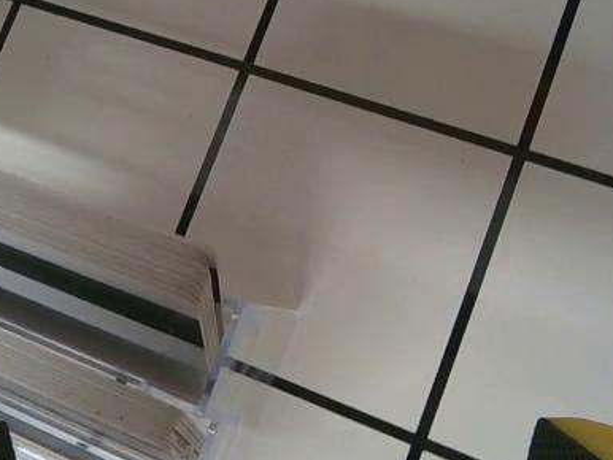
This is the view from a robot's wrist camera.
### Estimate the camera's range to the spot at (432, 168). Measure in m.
0.22 m

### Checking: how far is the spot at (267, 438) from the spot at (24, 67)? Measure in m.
0.17 m

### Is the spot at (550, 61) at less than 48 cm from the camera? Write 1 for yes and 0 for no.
1

